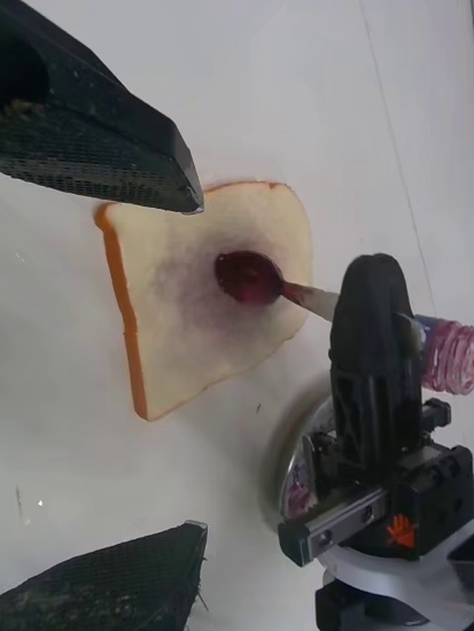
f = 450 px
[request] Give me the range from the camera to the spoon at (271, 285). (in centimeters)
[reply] 22.7
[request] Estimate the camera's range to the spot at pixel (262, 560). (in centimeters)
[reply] 33.4
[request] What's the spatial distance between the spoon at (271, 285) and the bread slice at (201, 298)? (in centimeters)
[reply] 3.6
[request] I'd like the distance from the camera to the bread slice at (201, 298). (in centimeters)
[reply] 23.2
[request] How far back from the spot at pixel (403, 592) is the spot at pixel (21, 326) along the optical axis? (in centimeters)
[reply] 3.4
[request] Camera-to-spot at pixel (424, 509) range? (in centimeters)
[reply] 14.9
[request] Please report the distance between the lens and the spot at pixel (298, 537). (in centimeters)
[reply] 13.7
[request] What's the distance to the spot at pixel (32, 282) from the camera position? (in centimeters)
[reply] 18.1
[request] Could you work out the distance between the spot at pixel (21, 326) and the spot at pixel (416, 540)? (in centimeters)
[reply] 16.6
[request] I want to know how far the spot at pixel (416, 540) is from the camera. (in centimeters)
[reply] 14.9
